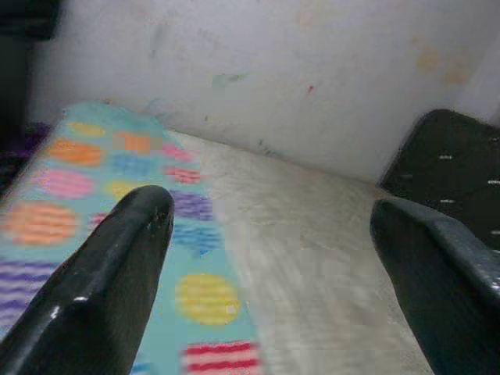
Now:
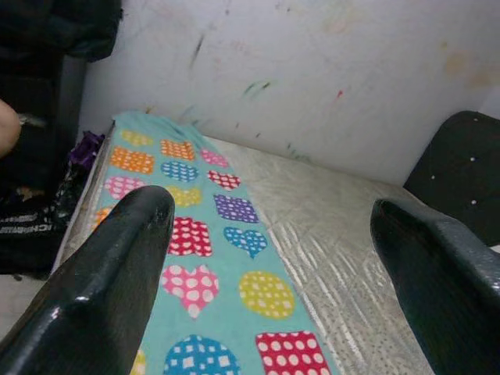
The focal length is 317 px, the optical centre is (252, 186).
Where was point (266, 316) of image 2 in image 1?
[201, 323]
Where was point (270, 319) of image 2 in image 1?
[206, 326]
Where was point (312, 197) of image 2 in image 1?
[279, 194]
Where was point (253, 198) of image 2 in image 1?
[211, 194]
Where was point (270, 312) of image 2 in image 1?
[207, 318]
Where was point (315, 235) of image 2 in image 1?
[274, 234]
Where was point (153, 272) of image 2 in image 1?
on the gripper
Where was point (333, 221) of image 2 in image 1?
[298, 220]
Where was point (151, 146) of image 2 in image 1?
[103, 138]
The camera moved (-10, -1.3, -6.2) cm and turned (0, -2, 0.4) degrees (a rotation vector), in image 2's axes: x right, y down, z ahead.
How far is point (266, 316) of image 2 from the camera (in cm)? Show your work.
Match in image 1: (201, 323)
Lens distortion: small
With the camera's turn undone = (201, 323) rotated by (0, 2, -0.4) degrees = (213, 323)
Parallax in x = 213 - 266 = -53 px
Pixels from centre = 213 - 252 = -39 px
Depth = (focal length · move right - pixels from centre · move ahead) / parallax = (317 · (-10) - (-39) · (-6.2)) / (-53) = (-3170 - 241.8) / (-53) = -3411.8 / (-53) = 64.4 cm
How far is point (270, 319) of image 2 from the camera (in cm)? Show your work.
Match in image 1: (206, 326)
Lens distortion: small
With the camera's turn undone = (206, 326) rotated by (0, 2, -0.4) degrees = (218, 326)
Parallax in x = 218 - 270 = -52 px
Pixels from centre = 218 - 252 = -34 px
Depth = (focal length · move right - pixels from centre · move ahead) / parallax = (317 · (-10) - (-34) · (-6.2)) / (-52) = (-3170 - 210.8) / (-52) = -3380.8 / (-52) = 65.0 cm
